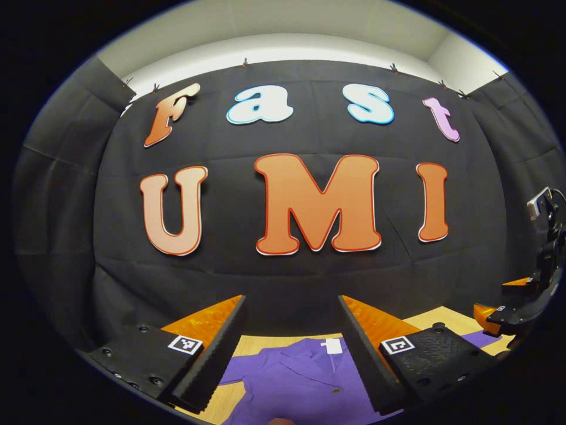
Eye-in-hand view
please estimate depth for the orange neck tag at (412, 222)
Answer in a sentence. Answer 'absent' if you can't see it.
absent
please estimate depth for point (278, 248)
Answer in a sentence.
The depth is 55.5 centimeters.
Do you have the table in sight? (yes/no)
yes
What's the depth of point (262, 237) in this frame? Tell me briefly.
Around 56.1 centimeters.
